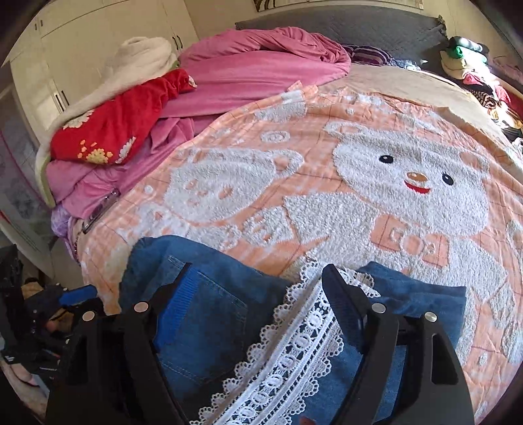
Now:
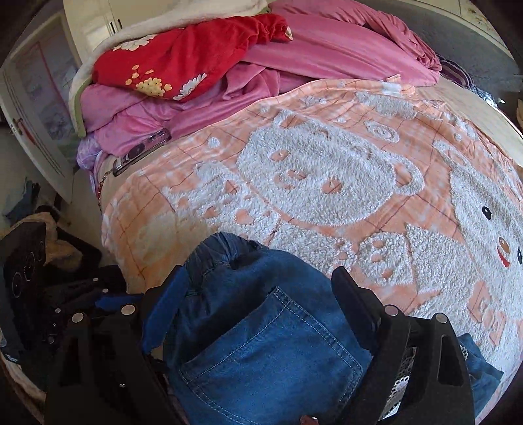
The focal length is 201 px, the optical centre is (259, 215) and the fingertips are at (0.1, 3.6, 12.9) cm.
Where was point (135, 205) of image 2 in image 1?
[100, 247]
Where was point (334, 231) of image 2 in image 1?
[225, 221]
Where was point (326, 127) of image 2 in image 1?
[222, 152]
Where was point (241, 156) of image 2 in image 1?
[166, 193]
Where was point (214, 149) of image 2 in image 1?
[149, 194]
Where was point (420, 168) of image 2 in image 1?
[302, 151]
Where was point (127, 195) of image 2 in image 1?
[95, 242]
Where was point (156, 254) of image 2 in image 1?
[119, 273]
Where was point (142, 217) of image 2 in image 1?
[106, 254]
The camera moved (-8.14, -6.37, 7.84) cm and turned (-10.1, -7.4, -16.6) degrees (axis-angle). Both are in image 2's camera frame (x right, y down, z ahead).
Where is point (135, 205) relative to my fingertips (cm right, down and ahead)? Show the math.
Match in image 1: (100, 247)
Lens distortion: too large to triangulate
Depth ≈ 25.3 cm
Right of the camera ≈ -18.1 cm
Down from the camera ≈ -1.4 cm
Offset = (right, down, depth) - fingertips = (-18.1, -1.4, 25.3) - (0.1, 3.6, 12.9) = (-18.2, -5.0, 12.4) cm
Is that point where the fingertips would close? no
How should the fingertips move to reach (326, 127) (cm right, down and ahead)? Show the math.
Match in image 1: (222, 152)
Lens distortion: too large to triangulate
Depth ≈ 27.7 cm
Right of the camera ≈ 10.3 cm
Down from the camera ≈ -13.6 cm
Offset = (right, down, depth) - fingertips = (10.3, -13.6, 27.7) - (0.1, 3.6, 12.9) = (10.2, -17.2, 14.8) cm
Is that point where the fingertips would close? no
